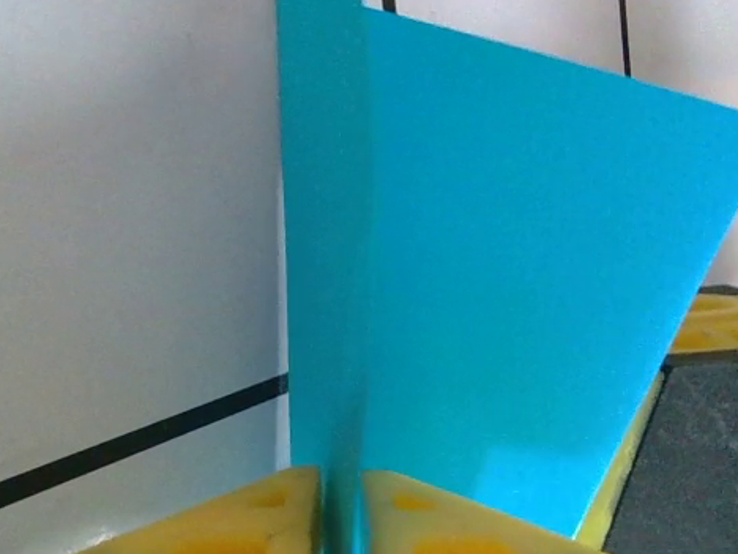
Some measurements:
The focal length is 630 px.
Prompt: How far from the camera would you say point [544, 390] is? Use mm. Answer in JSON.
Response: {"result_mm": 92}

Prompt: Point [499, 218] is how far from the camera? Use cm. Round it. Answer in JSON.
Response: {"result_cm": 8}

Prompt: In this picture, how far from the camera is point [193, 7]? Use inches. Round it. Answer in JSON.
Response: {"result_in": 4}

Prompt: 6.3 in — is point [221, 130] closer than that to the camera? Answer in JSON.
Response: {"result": true}

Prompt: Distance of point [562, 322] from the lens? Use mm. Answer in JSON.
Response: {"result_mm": 89}

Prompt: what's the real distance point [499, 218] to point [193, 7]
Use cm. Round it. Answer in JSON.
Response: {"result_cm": 6}

